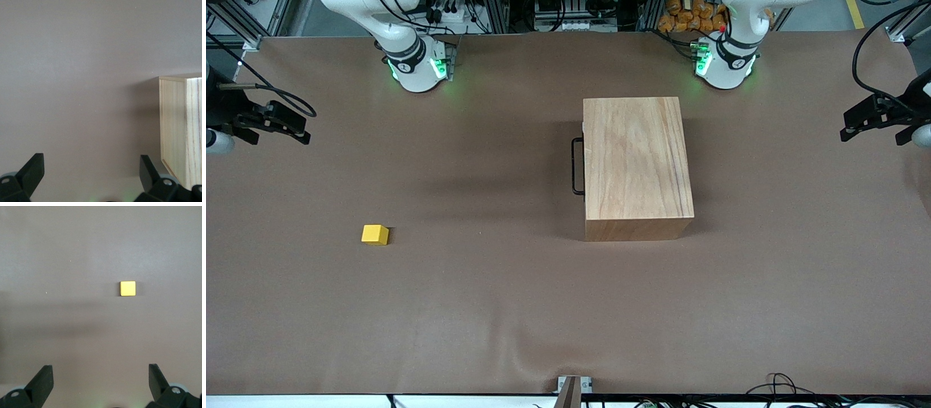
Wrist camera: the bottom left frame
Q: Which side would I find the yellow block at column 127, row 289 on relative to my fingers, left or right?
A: right
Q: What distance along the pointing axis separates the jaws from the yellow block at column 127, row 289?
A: about 43.5 centimetres
